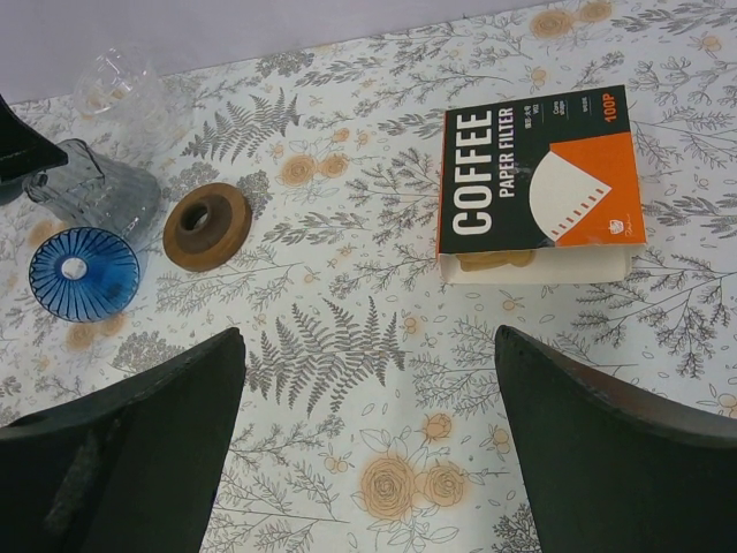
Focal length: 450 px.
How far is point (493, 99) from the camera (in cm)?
42.9
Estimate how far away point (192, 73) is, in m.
0.597
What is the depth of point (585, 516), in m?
0.087
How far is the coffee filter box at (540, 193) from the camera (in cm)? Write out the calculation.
Actual size ≈ 13.1 cm
Endpoints: (440, 208), (637, 180)
Apparent size = √((637 - 440)² + (208 - 180)²) = 199 px
Distance = focal length × actual size / apparent size = 450 × 13.1 / 199 = 29.6 cm
